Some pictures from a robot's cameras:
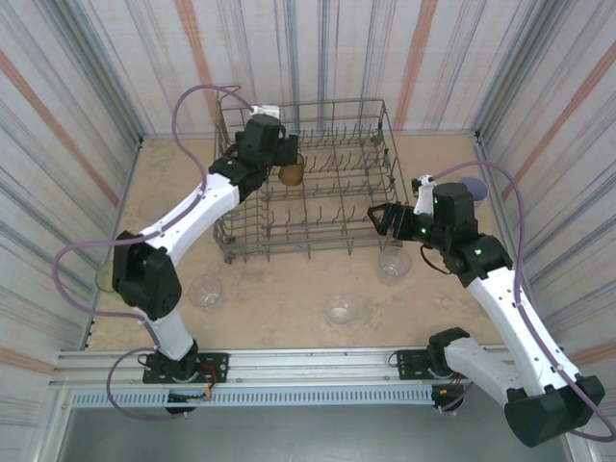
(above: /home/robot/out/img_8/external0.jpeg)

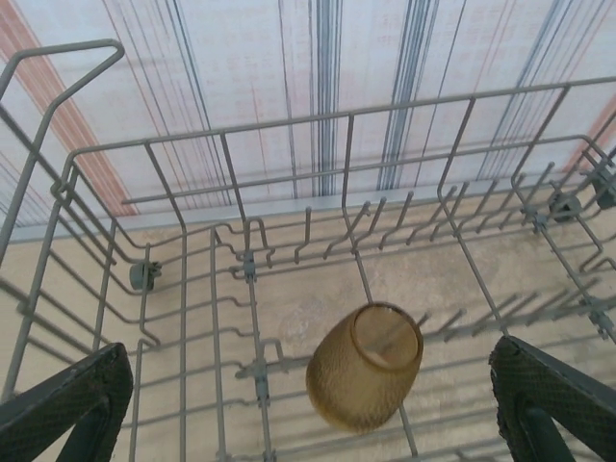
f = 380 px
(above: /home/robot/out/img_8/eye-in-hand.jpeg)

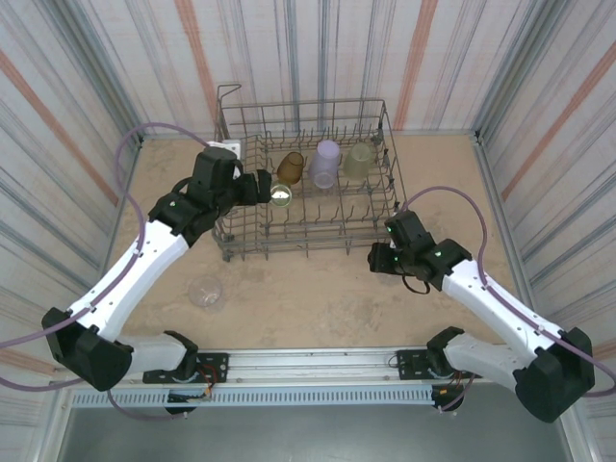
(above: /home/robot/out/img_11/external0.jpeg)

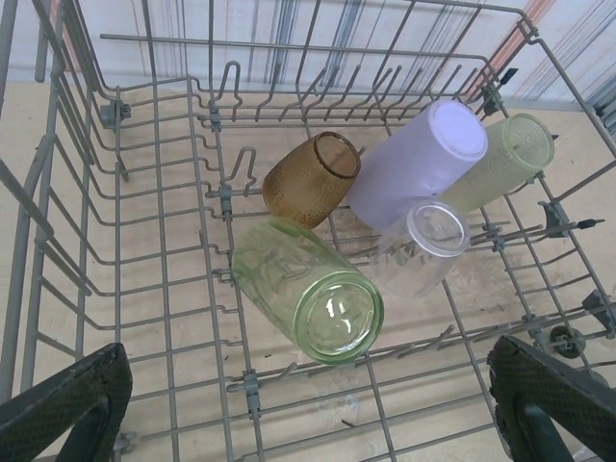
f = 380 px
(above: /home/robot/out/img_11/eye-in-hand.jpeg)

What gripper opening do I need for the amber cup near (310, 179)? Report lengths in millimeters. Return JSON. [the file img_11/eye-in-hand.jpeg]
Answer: {"estimate_mm": 63}
